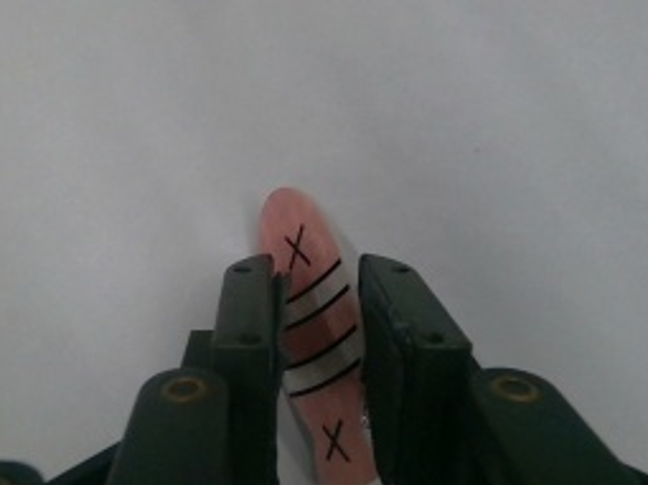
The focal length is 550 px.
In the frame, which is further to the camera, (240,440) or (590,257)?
(590,257)

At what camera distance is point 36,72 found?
116mm

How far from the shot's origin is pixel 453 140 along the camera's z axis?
0.402ft

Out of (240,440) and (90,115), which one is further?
(90,115)

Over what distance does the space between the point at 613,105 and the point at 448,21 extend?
4.0 cm

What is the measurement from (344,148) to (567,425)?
0.241 feet

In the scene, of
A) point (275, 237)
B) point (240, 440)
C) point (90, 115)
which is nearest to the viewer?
point (240, 440)

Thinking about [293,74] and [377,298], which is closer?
[377,298]

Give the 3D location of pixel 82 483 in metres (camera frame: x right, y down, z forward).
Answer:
(-0.025, 0.025, 0.054)

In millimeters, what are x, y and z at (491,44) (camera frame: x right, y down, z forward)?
(37, -44, 129)

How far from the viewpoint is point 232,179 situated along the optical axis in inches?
4.54

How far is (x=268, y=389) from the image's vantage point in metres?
0.067

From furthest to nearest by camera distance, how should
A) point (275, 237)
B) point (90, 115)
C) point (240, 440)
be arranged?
point (90, 115) → point (275, 237) → point (240, 440)

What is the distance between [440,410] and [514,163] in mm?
70

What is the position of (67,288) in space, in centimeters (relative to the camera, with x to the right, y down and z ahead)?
(-5.2, 0.9, 10.7)

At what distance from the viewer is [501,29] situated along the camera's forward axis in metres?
0.130

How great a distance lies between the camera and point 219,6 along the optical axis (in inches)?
4.88

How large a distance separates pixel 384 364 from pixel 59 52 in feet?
0.321

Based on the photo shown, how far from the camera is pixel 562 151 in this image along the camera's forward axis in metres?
0.125

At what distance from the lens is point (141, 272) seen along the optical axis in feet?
0.357

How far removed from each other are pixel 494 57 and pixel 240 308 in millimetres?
87

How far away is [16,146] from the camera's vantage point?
0.112 metres

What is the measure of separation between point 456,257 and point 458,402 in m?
0.051
